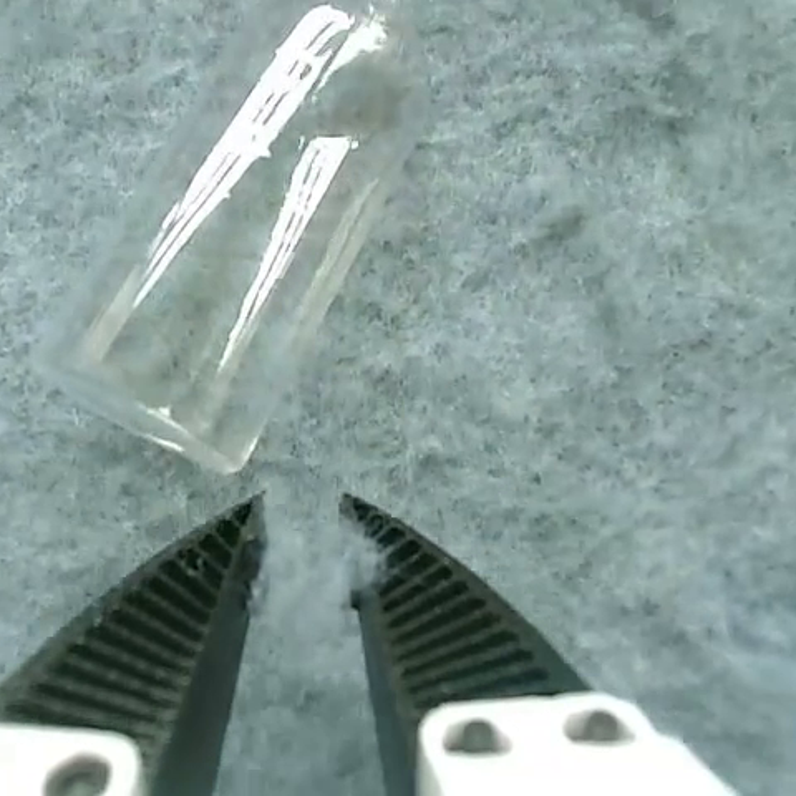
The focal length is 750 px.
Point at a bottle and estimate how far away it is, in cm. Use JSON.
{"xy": [181, 340], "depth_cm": 15.8}
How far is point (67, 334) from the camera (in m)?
0.160
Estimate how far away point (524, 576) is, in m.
0.143
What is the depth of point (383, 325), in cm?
15.7
